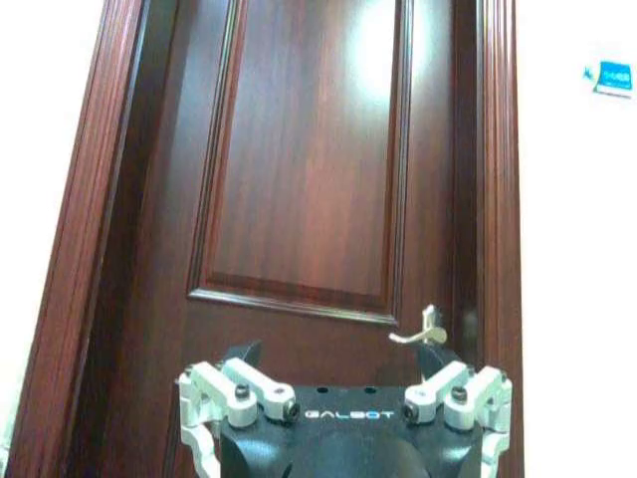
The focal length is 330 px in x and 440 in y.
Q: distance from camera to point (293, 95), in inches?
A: Close to 29.2 inches.
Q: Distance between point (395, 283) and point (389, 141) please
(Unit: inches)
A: About 9.7 inches, straight-line.
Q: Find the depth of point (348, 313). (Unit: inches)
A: I'd estimate 26.7 inches.
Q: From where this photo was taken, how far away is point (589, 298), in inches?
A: I'd say 24.7 inches.
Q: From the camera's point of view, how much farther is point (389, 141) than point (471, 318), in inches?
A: 4.7 inches more distance.
